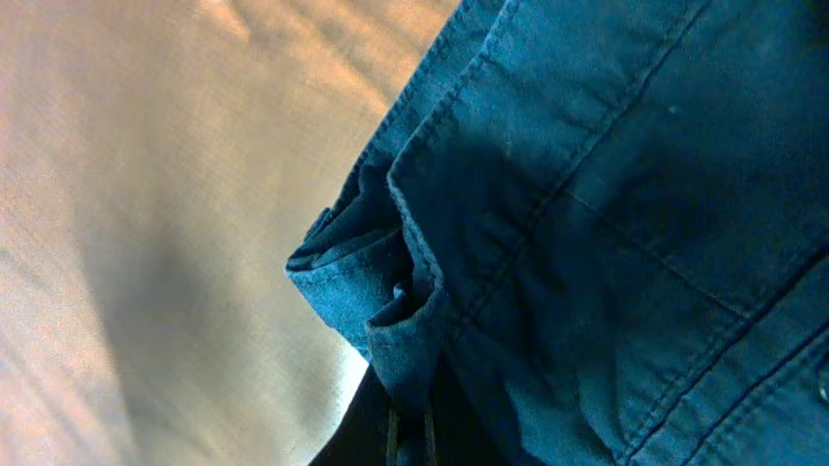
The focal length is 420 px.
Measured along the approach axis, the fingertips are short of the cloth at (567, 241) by 36 millimeters.
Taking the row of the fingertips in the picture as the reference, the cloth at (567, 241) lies above it.
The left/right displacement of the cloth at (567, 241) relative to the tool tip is 45 millimeters to the right.
